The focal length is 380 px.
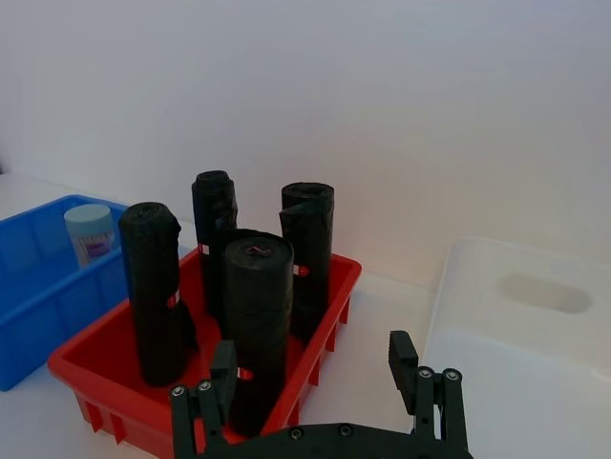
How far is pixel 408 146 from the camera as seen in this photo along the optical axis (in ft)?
1.402

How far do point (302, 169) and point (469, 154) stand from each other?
0.664 feet

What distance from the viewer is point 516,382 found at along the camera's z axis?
0.355 metres

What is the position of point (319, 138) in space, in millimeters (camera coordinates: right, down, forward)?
(19, -114, 467)

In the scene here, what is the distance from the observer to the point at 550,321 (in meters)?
0.372

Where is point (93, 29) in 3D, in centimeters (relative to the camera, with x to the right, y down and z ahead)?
(-30.2, -28.7, 53.3)

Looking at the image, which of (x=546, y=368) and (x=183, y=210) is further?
(x=183, y=210)

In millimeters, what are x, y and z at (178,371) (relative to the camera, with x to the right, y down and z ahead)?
(-114, 128, 338)

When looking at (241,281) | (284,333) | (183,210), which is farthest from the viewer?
(183,210)

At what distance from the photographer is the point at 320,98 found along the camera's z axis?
0.446 metres

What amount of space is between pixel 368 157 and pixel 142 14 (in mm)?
355

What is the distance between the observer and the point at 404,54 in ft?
1.279

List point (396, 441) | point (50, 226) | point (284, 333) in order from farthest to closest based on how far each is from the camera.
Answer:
1. point (50, 226)
2. point (284, 333)
3. point (396, 441)

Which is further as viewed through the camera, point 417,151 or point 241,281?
point 417,151

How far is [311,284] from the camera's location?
35.7cm

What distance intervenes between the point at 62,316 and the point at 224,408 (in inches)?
11.52

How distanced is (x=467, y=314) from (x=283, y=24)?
38.3 centimetres

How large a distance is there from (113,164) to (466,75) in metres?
0.554

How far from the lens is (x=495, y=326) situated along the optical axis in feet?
1.298

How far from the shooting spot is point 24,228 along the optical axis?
45.6 cm

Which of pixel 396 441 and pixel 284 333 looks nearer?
pixel 396 441

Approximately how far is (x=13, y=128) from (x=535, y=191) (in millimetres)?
859

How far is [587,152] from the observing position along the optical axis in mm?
359
